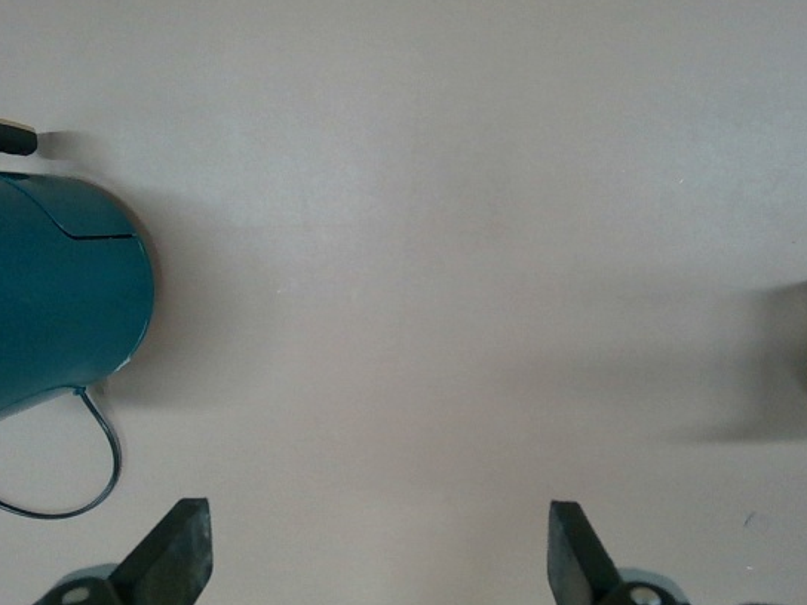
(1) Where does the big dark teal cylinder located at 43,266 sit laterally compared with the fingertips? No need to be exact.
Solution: Left by 30 centimeters
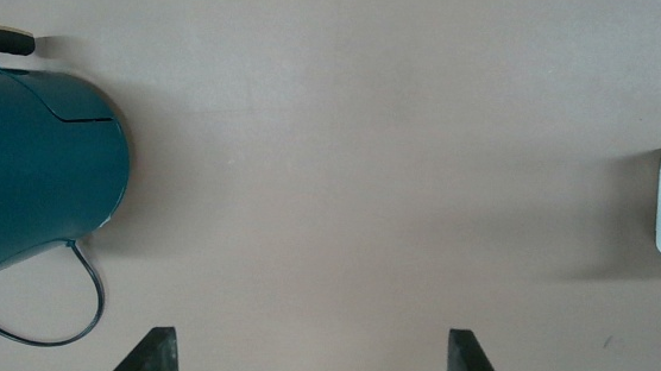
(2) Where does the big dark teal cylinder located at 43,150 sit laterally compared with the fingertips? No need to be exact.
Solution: Left by 30 centimeters
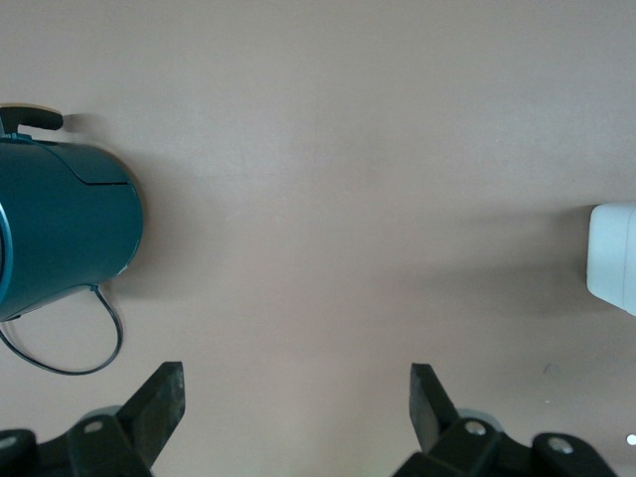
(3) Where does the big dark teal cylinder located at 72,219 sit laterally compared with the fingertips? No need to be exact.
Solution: Left by 30 centimeters
